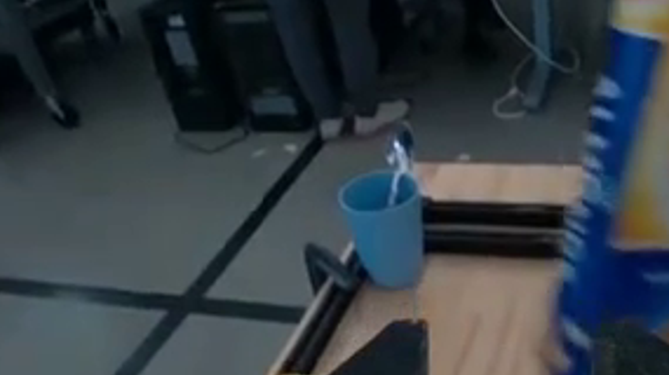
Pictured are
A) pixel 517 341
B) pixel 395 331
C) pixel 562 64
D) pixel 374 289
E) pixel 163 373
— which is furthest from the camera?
pixel 562 64

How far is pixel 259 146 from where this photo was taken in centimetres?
309.7

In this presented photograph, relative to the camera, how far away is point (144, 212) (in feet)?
9.25

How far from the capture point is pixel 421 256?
0.77 meters

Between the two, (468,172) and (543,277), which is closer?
(543,277)

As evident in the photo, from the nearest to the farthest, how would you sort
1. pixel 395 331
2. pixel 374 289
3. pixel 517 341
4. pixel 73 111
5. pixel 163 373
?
1. pixel 395 331
2. pixel 517 341
3. pixel 374 289
4. pixel 163 373
5. pixel 73 111

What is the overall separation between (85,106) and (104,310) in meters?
1.72

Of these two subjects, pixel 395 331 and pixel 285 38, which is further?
pixel 285 38

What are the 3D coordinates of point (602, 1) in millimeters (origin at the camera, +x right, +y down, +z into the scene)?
(1305, -915, 3602)

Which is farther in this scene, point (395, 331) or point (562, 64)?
point (562, 64)

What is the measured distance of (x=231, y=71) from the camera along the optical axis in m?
3.20

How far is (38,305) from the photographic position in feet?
8.03

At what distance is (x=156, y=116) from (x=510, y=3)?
1.71m

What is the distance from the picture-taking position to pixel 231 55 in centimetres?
311.1

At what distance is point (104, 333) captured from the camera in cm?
224.4

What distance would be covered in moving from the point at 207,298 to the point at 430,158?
0.94 metres

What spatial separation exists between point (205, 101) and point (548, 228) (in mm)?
2595

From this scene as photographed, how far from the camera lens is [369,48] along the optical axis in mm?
2840

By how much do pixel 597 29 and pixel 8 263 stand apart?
8.443 ft

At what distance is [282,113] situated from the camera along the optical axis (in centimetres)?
317.5

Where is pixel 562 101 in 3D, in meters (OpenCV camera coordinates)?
(0.887, -0.336, 2.886)

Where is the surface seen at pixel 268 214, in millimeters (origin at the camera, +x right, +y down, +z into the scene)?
(-211, 93, 2628)

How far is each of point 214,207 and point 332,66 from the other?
72.1cm
